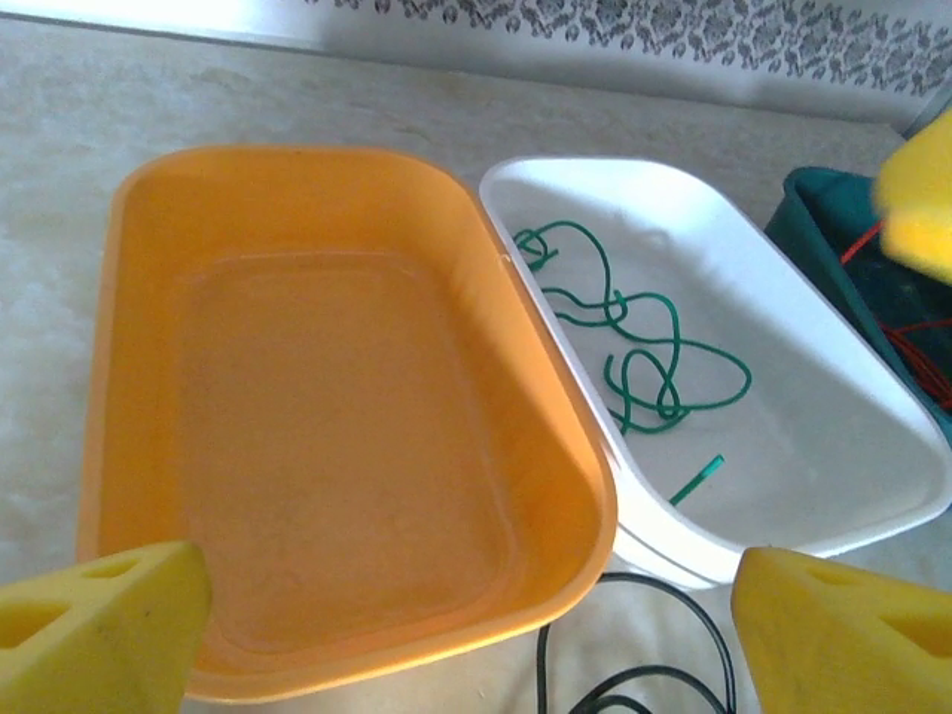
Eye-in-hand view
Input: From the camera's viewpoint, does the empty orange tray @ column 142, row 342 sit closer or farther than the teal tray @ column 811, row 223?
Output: Closer.
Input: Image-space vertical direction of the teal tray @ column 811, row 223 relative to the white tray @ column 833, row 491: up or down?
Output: Up.
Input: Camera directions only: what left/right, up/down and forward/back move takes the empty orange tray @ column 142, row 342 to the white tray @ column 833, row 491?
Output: 0.313m right / 0.073m down / 0.064m forward.
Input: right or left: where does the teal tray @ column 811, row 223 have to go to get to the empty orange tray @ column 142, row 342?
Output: Left.
